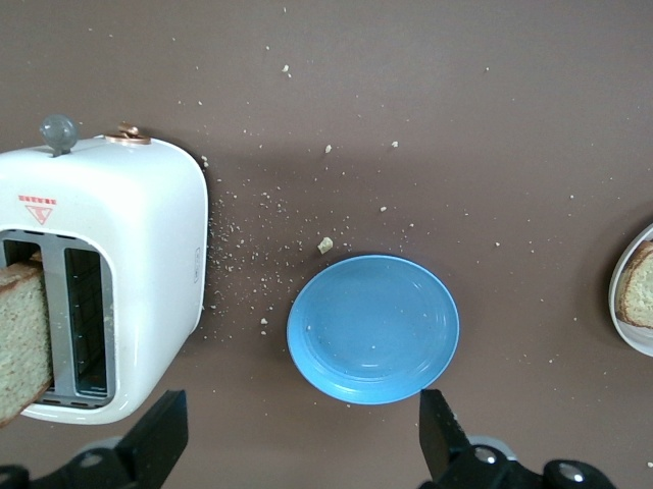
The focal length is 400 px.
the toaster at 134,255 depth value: 11.1in
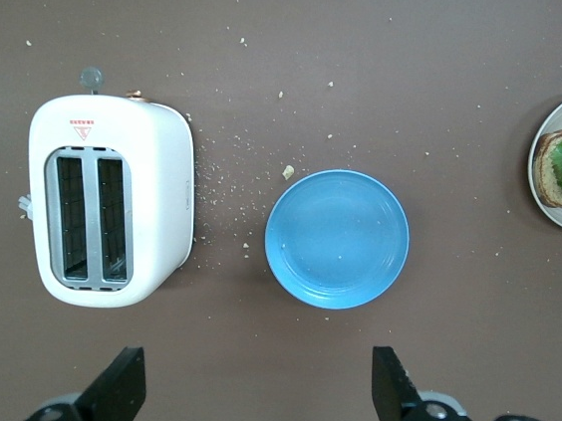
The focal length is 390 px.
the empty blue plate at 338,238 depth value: 21.6in
